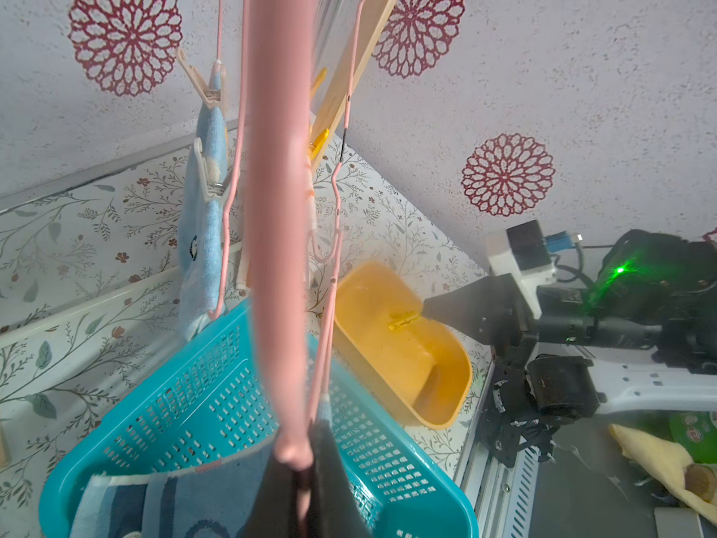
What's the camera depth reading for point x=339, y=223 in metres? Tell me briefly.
About 0.592 metres from the camera.
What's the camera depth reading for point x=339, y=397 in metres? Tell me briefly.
About 0.366 metres from the camera.
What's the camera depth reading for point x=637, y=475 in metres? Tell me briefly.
About 0.671 metres from the camera.
